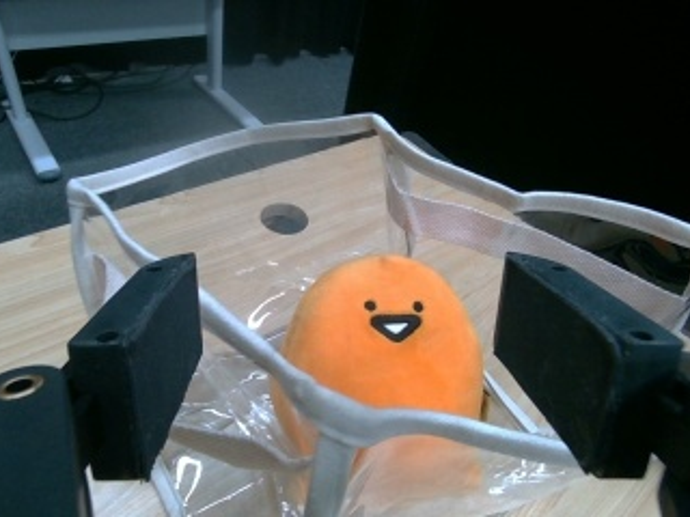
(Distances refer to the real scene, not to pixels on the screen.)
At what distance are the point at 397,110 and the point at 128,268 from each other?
4.406ft

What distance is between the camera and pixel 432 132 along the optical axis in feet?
4.904

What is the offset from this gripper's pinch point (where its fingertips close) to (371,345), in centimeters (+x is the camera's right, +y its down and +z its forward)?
(1.4, 3.8, 13.1)

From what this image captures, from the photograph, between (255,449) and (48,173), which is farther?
(48,173)

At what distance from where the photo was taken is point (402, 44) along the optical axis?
1.339 metres

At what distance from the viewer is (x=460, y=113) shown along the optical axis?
4.606ft

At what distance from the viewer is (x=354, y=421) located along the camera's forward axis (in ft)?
0.376

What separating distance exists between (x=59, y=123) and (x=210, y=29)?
0.644 m

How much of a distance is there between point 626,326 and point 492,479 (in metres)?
0.294

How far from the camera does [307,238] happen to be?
0.466m

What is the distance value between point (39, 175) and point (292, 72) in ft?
4.216

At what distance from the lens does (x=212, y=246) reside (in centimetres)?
42.9

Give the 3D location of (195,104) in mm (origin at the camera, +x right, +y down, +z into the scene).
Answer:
(-597, -614, 1815)

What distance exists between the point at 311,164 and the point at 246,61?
6.088 feet

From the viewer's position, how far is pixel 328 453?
0.118 metres

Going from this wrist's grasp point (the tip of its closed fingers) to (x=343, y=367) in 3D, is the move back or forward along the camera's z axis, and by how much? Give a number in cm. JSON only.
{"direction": "forward", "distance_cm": 12.5}

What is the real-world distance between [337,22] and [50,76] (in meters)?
1.363

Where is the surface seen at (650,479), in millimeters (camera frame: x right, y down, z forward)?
(222, 162, 361)

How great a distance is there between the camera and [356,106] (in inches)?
60.54

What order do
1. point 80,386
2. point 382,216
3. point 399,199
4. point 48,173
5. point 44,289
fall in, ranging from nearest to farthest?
1. point 80,386
2. point 399,199
3. point 44,289
4. point 382,216
5. point 48,173

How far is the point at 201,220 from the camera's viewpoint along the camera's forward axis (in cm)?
45.1

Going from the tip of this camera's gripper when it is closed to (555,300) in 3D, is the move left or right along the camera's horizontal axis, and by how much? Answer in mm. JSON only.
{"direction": "right", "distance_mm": 38}

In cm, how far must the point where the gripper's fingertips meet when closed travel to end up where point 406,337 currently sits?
14.5

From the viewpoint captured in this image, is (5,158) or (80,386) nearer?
(80,386)

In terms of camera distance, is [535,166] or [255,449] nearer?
[255,449]

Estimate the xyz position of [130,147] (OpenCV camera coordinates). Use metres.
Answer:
(-0.730, -0.379, 1.532)

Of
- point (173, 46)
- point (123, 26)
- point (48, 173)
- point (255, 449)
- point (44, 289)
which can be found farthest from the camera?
point (173, 46)
